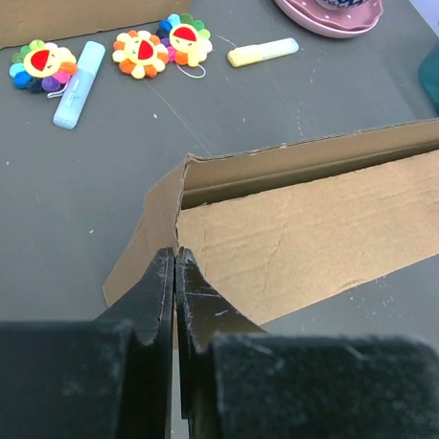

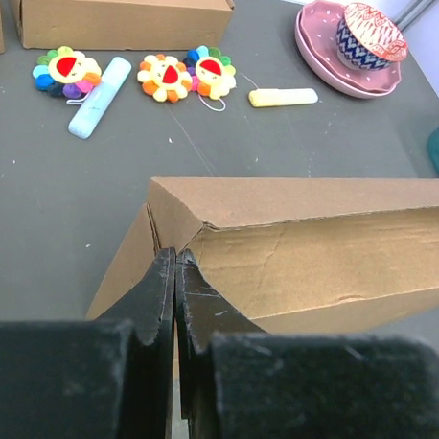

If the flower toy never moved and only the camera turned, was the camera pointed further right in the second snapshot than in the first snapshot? no
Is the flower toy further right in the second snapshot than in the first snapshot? yes
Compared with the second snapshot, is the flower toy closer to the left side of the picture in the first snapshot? yes
